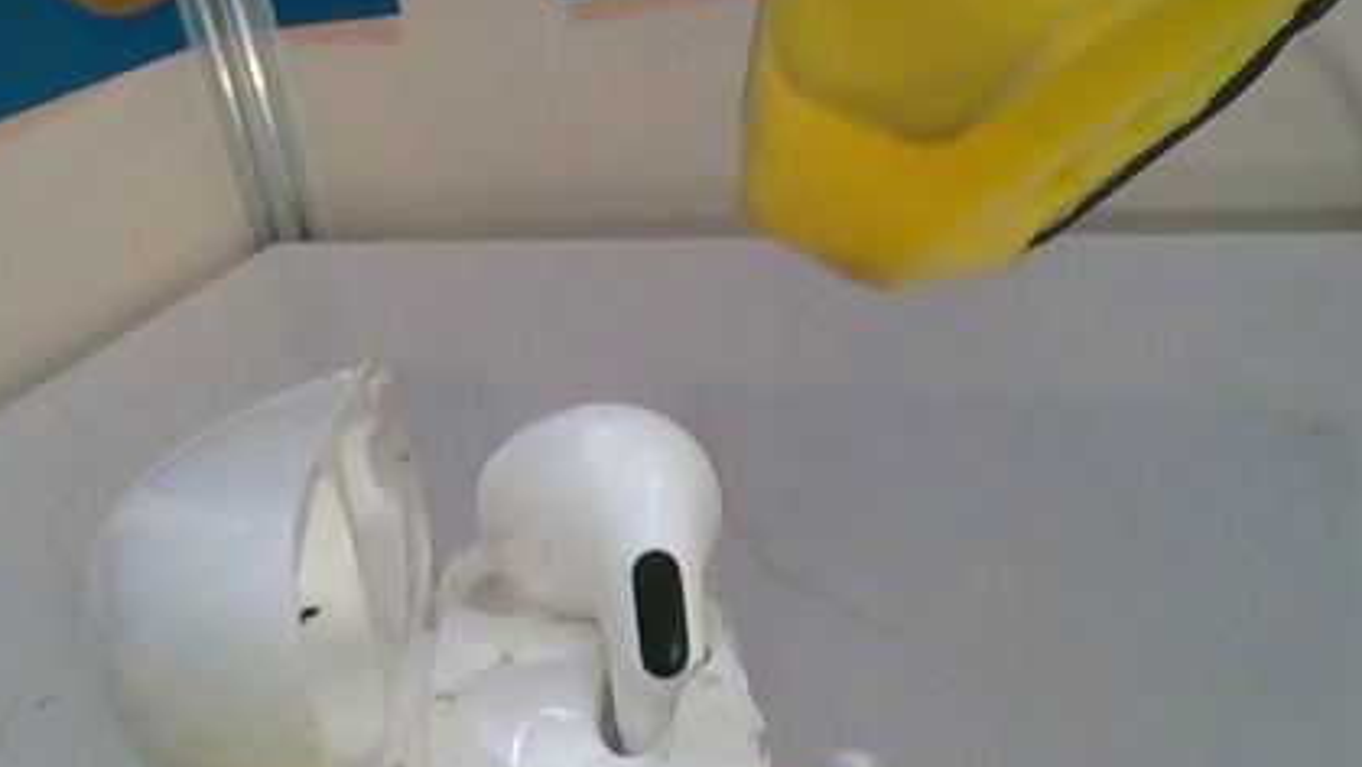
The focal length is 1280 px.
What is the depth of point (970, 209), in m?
0.098
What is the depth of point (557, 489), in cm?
8.3
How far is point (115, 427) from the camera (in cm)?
60.5
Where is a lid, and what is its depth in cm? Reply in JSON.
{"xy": [261, 570], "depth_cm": 6.5}
